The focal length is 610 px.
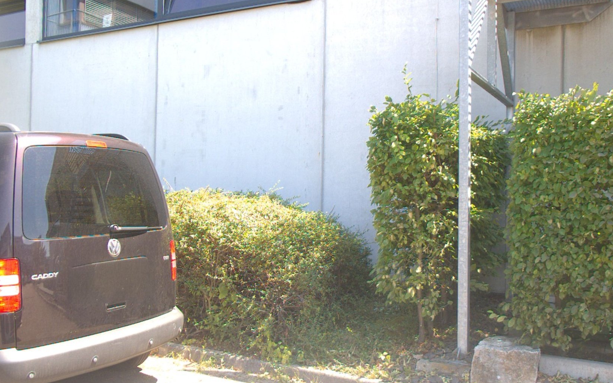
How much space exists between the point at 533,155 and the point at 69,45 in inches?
327

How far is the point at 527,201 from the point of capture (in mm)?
4443

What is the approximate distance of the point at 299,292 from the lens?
5.32 metres

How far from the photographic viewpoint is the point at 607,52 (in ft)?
20.7

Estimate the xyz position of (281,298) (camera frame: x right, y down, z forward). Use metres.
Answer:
(-0.22, 0.90, 5.35)

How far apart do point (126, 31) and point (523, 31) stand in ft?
19.7

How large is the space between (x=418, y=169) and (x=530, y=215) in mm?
927

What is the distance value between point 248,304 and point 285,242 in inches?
24.1

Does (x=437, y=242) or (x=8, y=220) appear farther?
(x=437, y=242)

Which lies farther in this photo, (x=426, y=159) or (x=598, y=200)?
(x=426, y=159)

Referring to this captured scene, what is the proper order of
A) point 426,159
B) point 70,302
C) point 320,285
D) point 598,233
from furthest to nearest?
point 320,285 > point 426,159 > point 598,233 > point 70,302

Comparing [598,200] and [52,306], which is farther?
[598,200]

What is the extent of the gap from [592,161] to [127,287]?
3343mm

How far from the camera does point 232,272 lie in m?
5.65

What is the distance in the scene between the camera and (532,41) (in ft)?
21.9

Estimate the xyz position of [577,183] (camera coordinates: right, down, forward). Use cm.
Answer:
(190, -5, 427)

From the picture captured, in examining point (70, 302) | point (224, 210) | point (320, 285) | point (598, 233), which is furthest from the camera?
point (224, 210)

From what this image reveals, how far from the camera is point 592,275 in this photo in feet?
14.0

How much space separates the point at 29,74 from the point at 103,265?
7.81 metres

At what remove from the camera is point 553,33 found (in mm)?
6537

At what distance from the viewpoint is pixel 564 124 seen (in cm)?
436

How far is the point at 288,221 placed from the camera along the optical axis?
5586 mm

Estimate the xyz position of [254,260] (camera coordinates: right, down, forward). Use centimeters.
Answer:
(-47, 59, 547)
